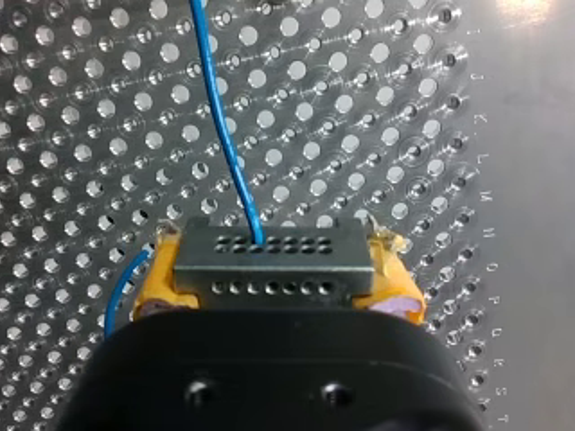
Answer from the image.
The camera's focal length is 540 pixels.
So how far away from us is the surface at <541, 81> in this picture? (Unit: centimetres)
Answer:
around 28.7 centimetres
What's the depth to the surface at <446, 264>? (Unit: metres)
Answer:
around 0.322 metres
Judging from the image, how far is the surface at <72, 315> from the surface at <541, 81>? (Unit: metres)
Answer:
around 0.309 metres
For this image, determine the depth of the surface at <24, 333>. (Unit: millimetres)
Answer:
around 356 millimetres
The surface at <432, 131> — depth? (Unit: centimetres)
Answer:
around 29.9 centimetres
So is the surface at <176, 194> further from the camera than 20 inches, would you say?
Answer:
nope
